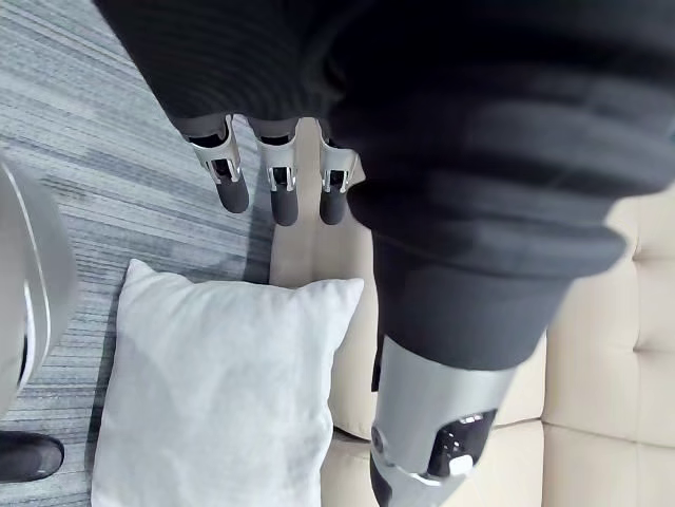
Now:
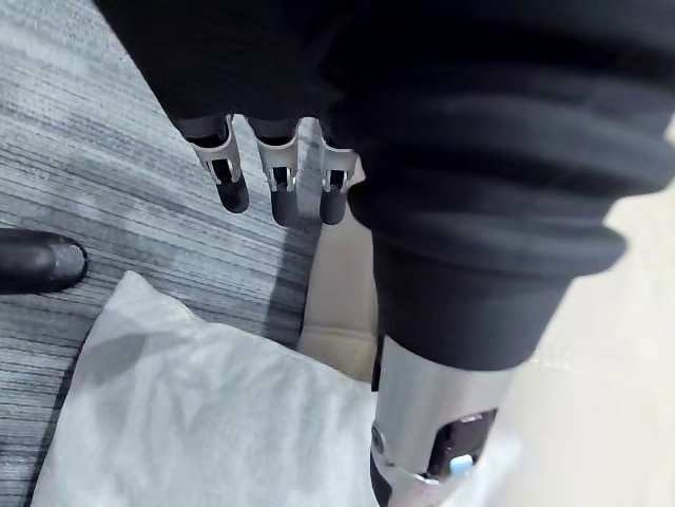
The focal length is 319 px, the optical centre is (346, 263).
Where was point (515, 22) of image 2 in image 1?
on the gripper
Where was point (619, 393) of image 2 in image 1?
hidden
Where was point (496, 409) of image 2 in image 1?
on the gripper
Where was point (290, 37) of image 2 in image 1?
on the gripper
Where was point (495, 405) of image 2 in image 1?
on the gripper
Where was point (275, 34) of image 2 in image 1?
on the gripper
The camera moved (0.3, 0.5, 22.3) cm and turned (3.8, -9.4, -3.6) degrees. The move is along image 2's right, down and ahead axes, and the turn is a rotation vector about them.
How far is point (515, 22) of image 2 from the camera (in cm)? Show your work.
Match in image 1: it moves with the camera, so can't triangulate
Estimated depth: about 4.0 cm
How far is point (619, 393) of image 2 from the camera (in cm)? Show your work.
Match in image 1: hidden, so can't triangulate
Estimated depth: about 17.2 cm
